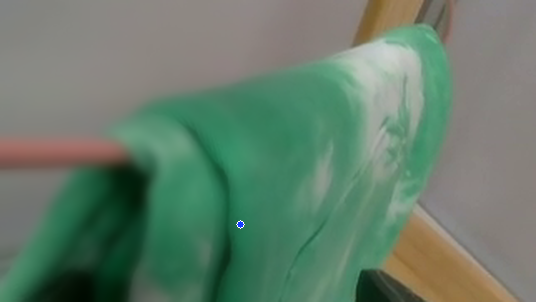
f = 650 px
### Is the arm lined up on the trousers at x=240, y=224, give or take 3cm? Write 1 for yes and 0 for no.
1

